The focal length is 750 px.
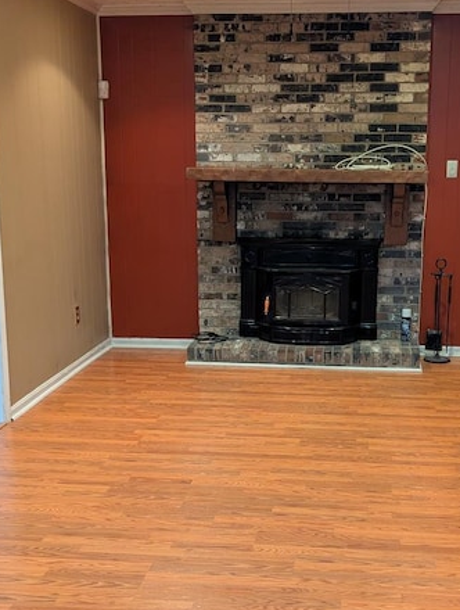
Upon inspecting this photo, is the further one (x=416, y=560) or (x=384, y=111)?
(x=384, y=111)

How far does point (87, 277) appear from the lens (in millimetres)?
5548

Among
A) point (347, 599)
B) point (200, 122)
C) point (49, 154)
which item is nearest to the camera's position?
point (347, 599)

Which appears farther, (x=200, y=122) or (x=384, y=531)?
(x=200, y=122)

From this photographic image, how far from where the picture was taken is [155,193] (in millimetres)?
5834

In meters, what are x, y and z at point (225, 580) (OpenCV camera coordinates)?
(-0.02, 0.95, 2.56)

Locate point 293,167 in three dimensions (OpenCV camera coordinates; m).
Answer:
(0.47, -1.01, 5.56)

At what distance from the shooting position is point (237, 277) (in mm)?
5803

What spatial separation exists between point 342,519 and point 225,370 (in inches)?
94.9

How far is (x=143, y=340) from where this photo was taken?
6.03 meters

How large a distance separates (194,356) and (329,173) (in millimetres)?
1616

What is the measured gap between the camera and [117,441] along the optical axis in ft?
12.9

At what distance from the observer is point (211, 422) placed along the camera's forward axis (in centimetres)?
421

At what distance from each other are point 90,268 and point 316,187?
1763 millimetres

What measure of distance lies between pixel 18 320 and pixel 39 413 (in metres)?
0.55

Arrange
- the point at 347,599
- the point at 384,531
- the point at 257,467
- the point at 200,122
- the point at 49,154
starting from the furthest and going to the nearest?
1. the point at 200,122
2. the point at 49,154
3. the point at 257,467
4. the point at 384,531
5. the point at 347,599

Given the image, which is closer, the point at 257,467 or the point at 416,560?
the point at 416,560

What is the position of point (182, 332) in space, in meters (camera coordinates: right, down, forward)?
(-0.37, 0.22, 5.97)

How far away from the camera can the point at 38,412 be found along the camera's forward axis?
4.44 meters

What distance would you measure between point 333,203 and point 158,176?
4.40 ft

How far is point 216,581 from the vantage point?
2.55 m

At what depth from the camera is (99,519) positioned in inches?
120

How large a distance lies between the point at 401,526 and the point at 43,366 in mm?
2645
